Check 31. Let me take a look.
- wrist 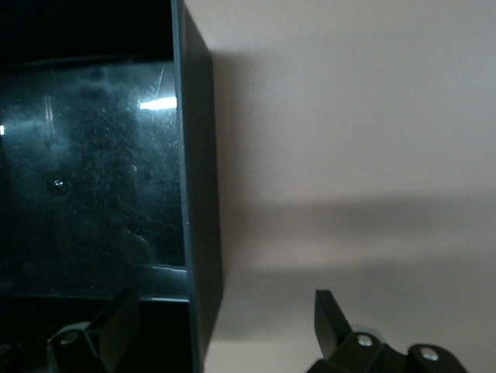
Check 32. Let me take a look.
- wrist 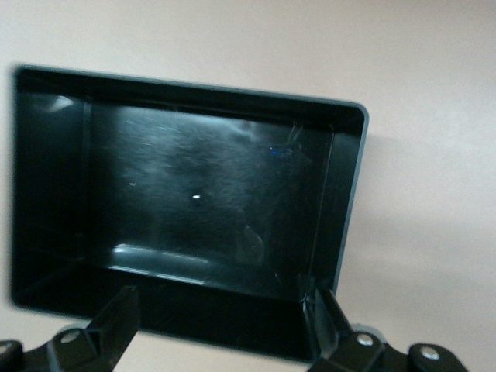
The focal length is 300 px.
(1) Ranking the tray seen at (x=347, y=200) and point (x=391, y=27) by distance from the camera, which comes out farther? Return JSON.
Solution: {"result": "point (x=391, y=27)"}
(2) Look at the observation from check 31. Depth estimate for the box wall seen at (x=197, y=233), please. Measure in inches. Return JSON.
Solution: {"result_in": 6.7}
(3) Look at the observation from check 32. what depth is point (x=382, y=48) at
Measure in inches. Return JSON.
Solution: {"result_in": 12.5}
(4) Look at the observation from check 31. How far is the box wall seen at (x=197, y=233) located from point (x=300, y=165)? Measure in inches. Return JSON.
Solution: {"result_in": 4.3}
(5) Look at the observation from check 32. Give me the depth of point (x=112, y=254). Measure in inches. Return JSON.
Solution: {"result_in": 14.9}
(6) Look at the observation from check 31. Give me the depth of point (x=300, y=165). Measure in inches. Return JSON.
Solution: {"result_in": 9.5}
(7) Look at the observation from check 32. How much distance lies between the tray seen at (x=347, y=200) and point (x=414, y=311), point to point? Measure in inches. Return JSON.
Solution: {"result_in": 7.5}
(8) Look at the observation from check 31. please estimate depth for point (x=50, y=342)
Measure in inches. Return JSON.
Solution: {"result_in": 4.1}
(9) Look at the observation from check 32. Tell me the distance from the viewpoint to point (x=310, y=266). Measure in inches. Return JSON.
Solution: {"result_in": 13.7}
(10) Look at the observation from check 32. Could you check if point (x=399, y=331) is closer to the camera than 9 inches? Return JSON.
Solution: {"result": false}
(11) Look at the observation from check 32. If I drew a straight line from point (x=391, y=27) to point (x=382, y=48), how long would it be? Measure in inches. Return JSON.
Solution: {"result_in": 0.9}
